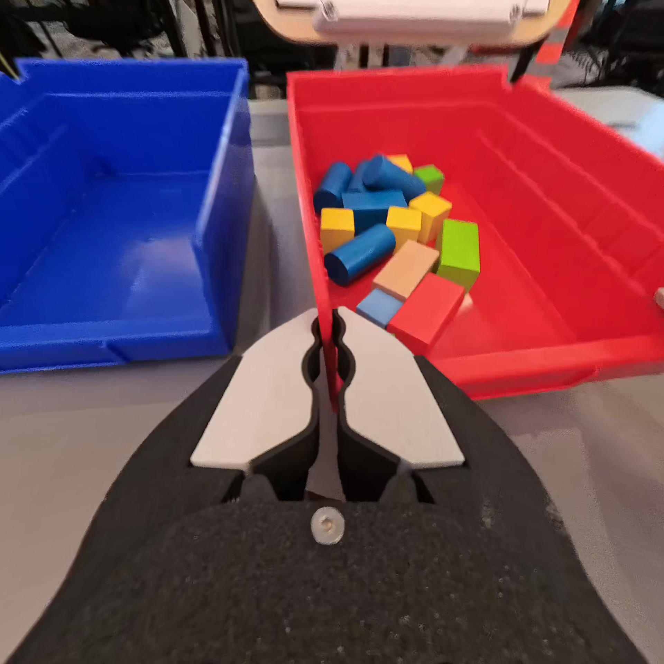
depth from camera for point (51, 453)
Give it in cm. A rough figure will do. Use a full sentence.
Looking through the camera, point (51, 453) is about 17cm away.
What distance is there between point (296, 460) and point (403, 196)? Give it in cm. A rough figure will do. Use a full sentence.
The Euclidean distance from point (296, 460) to point (403, 196) measures 26cm.
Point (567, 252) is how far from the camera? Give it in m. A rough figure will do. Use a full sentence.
The camera sees point (567, 252) at a depth of 0.21m.
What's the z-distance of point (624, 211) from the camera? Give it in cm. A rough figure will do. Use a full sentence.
Point (624, 211) is at a depth of 18cm.
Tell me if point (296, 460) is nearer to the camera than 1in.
no
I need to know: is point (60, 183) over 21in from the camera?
no
